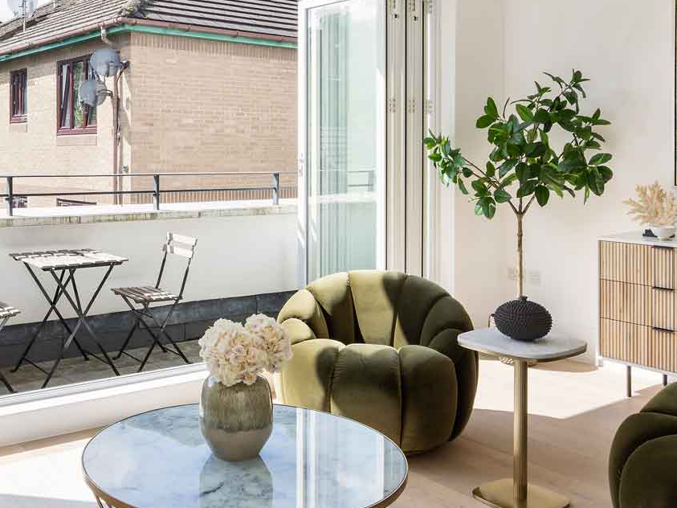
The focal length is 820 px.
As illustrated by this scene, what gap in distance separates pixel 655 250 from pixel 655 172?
0.71 m

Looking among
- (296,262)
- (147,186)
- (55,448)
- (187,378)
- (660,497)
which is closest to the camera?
(660,497)

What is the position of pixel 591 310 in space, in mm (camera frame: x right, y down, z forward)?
(1566, 335, 5626)

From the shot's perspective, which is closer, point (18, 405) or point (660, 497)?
point (660, 497)

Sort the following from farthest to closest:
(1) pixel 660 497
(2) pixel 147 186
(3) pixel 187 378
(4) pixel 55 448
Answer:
(2) pixel 147 186 → (3) pixel 187 378 → (4) pixel 55 448 → (1) pixel 660 497

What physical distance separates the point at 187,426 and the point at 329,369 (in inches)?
38.2

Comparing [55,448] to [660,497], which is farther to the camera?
[55,448]

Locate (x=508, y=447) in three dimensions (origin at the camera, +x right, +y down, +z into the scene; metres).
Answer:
(0.74, 0.85, 3.99)

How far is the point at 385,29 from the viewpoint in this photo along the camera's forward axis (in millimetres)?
5431

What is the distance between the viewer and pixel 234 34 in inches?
350

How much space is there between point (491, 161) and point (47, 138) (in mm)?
6781

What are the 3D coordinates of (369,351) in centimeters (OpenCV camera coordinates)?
(11, 41, 366)

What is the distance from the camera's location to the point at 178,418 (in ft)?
9.39

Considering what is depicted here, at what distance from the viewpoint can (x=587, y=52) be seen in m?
5.43

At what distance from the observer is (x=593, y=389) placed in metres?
5.08

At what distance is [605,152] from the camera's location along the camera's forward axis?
5.44 metres

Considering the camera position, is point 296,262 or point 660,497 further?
point 296,262

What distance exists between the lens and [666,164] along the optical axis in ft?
16.8

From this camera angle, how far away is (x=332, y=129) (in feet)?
19.0

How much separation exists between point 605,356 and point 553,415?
62 centimetres

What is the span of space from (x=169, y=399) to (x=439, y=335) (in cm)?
144

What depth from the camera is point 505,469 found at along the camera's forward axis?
3730 mm

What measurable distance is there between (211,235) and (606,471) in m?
3.38
